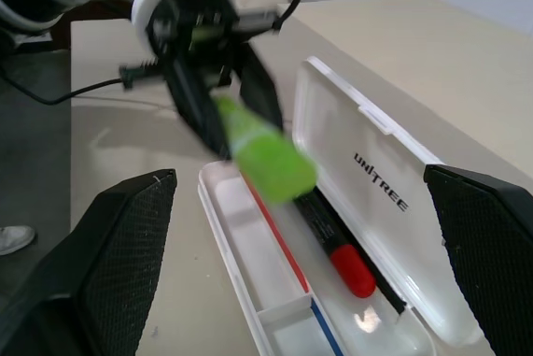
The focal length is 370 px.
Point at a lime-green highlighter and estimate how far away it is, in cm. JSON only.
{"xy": [282, 173], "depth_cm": 16.7}
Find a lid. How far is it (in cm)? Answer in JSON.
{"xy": [371, 163], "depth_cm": 23.4}
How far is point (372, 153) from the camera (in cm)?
23.0
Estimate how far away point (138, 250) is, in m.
0.074
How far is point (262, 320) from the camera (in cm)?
21.5
